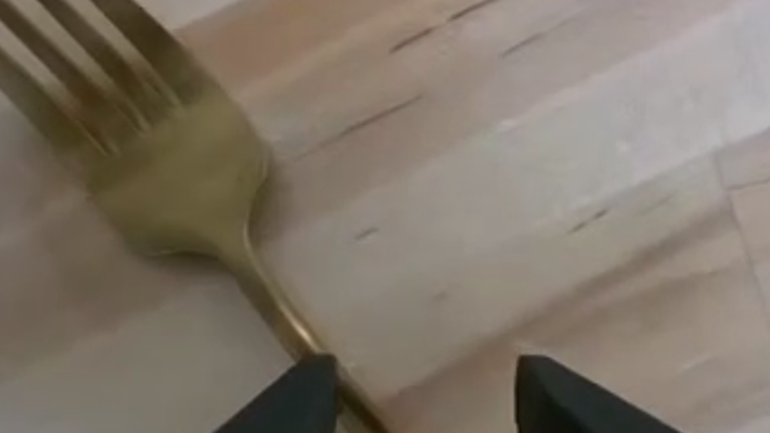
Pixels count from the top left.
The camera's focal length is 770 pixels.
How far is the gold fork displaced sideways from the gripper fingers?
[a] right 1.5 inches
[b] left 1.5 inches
b
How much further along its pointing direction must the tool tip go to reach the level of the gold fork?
0.3 inches
